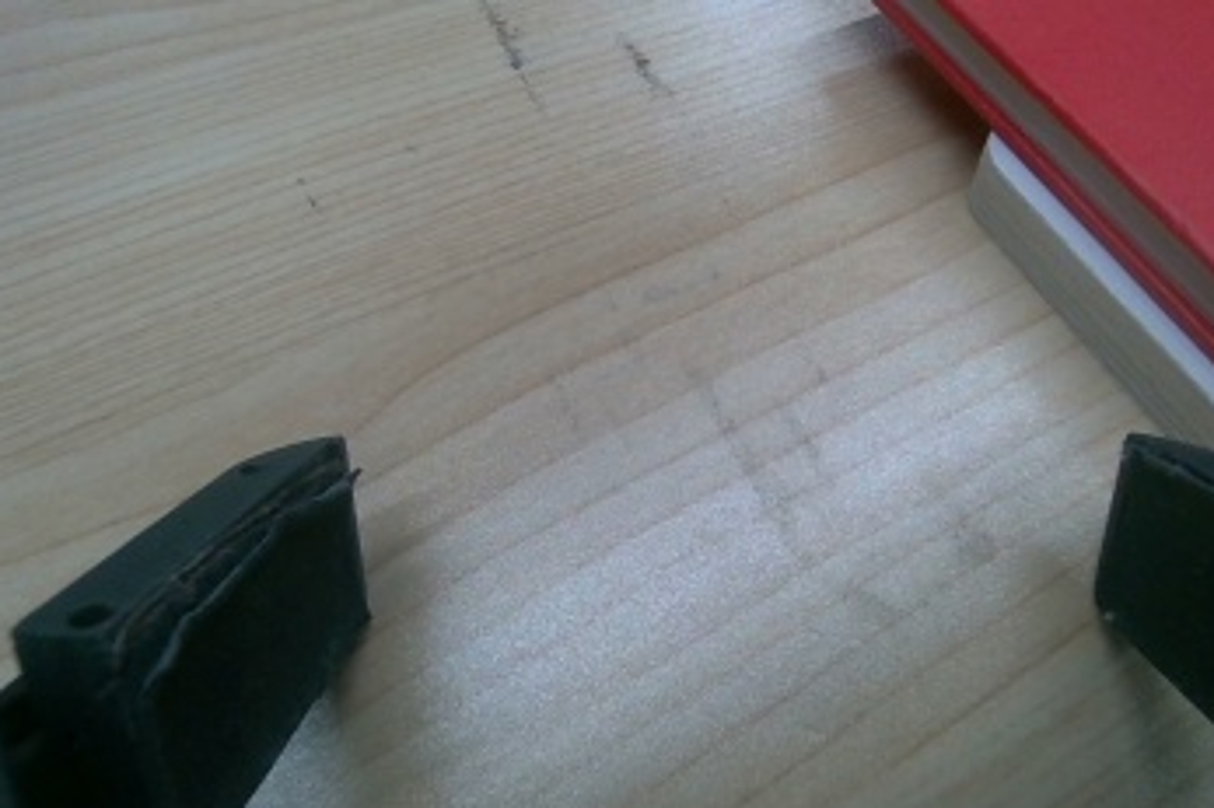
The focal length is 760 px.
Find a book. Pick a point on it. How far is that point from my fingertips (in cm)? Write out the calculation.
Where the fingertips would meet: pixel (717, 463), depth ≈ 11.2 cm
Book: pixel (1173, 383), depth ≈ 10.1 cm
Forward = object depth - fingertip depth = 10.1 - 11.2 = -1.1 cm
Right of the fingertips ≈ 6.0 cm
Down from the fingertips ≈ -1.1 cm
Total distance = sqrt(forward^2 + right^2 + down^2) = sqrt((-1.1)^2 + 6.0^2 + (-1.1)^2) = 6.2 cm
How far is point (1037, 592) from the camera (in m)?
0.096
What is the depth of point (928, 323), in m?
0.114
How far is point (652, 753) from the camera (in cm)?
8.9
